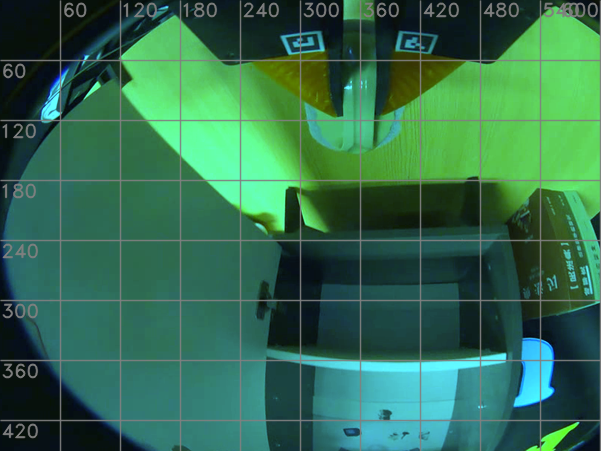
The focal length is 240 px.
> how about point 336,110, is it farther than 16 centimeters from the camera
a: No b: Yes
a
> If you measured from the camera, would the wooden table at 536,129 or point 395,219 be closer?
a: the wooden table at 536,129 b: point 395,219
a
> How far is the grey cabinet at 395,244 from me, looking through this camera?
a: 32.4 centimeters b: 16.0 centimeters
a
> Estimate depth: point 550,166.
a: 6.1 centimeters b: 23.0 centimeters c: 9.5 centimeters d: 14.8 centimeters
b
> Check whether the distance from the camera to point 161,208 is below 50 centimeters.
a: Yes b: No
a
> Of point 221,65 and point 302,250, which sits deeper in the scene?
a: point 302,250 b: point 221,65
a
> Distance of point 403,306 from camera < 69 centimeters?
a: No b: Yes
b
